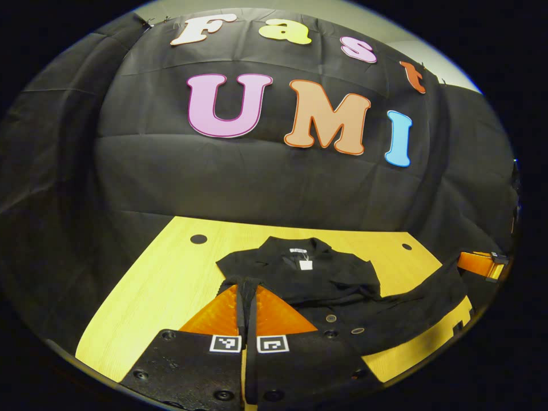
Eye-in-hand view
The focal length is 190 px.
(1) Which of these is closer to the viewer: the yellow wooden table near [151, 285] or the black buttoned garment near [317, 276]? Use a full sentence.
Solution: The nearer to the camera, of the yellow wooden table near [151, 285] and the black buttoned garment near [317, 276], is the yellow wooden table.
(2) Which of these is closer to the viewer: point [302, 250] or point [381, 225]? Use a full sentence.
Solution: The nearer to the camera, of point [302, 250] and point [381, 225], is point [302, 250].
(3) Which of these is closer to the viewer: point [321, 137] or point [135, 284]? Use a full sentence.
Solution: The nearer to the camera, of point [321, 137] and point [135, 284], is point [135, 284].
